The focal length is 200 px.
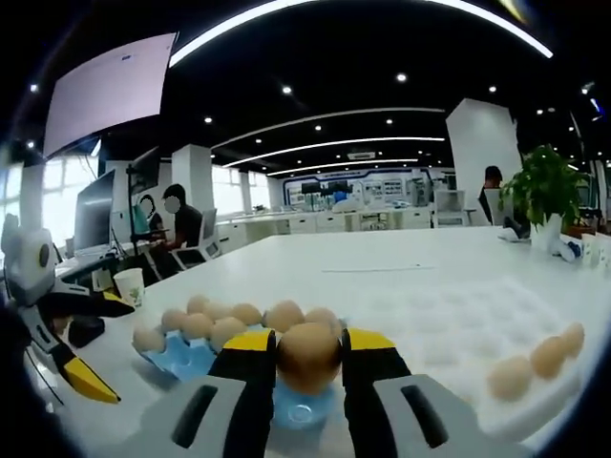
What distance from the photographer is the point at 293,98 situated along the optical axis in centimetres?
296.5

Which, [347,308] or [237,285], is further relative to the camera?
[237,285]

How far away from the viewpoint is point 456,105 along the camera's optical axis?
233.2 centimetres

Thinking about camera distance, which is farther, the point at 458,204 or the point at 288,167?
the point at 288,167

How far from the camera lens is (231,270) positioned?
1.846 ft

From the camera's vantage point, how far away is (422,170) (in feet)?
16.182

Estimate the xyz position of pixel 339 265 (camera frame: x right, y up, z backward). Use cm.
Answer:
(8.1, -7.8, -52.8)

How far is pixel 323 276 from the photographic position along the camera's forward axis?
18.37 inches

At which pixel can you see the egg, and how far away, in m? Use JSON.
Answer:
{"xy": [307, 355], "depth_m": 0.092}

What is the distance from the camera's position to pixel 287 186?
5703mm

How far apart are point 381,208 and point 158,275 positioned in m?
3.176

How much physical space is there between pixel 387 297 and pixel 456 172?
4173 mm

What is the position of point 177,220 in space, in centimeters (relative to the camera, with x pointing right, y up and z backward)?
(-127.4, 15.1, -164.9)

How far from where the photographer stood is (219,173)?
16.710 feet

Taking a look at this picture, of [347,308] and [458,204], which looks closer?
[347,308]

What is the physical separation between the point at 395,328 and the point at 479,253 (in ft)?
1.615

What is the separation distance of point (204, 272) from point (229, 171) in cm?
549.4

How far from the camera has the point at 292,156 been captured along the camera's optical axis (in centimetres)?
532.3

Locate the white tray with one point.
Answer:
[496,334]
